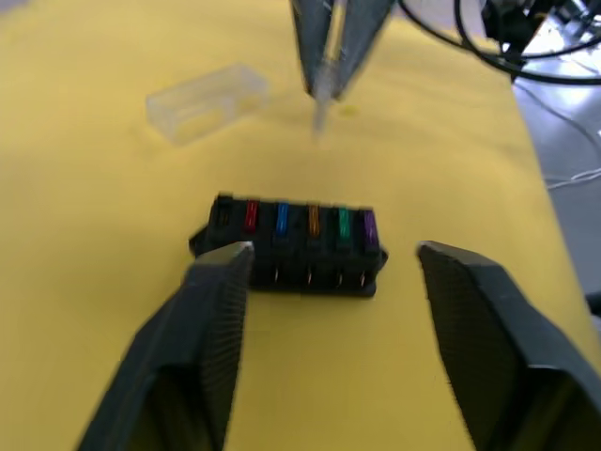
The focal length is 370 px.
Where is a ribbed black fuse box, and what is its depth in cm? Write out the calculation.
Position in the image: (298, 243)
Edges: (284, 290), (292, 203)
Size in the image = sqrt((292 - 284)^2 + (290 - 203)^2) = 87 px
Physical size: about 4.7 cm
Distance from the camera = focal length * physical size / size in the image = 370 * 4.7 / 87 = 20.0 cm
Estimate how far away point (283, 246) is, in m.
0.184
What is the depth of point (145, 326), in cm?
6.3
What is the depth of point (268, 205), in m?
0.201
